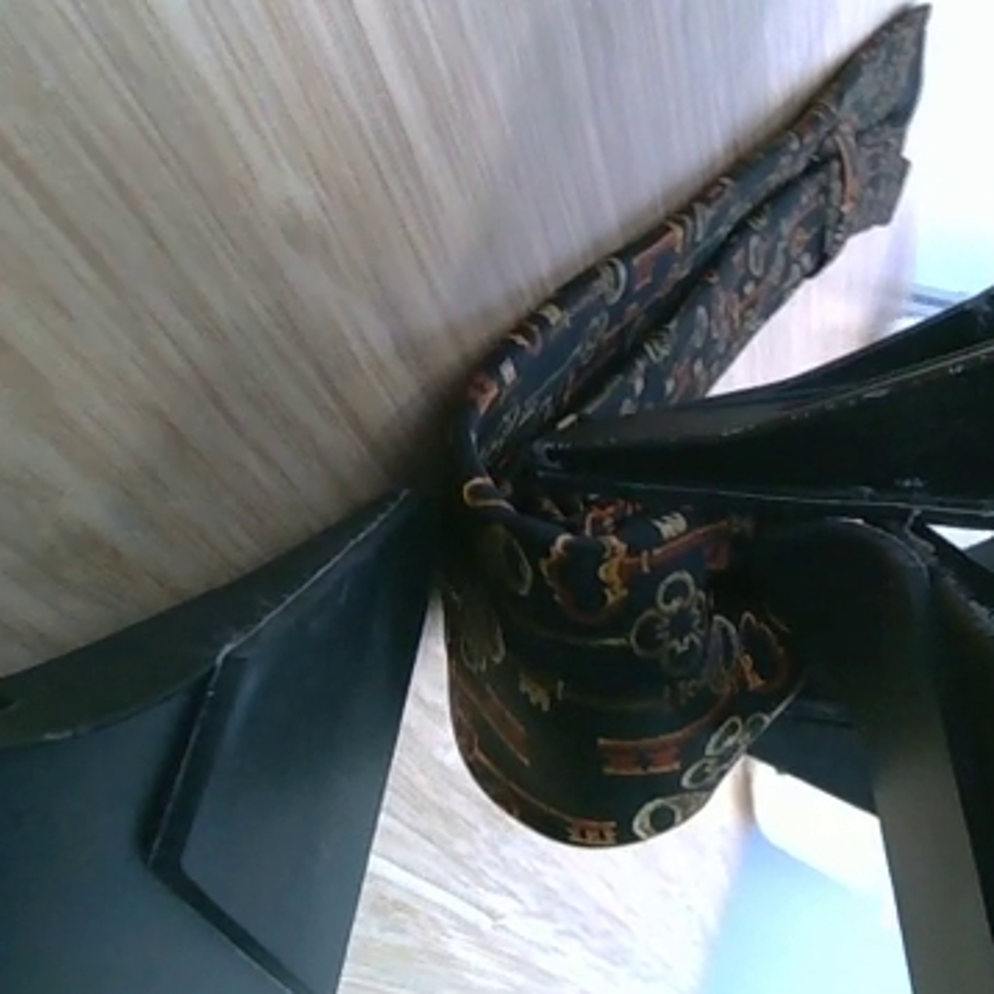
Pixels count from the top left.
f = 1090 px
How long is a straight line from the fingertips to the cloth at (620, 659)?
2.0 centimeters in a straight line.
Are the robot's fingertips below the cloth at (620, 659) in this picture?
No.
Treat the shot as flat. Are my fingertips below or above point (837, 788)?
The fingertips appear above point (837, 788) in the shot.
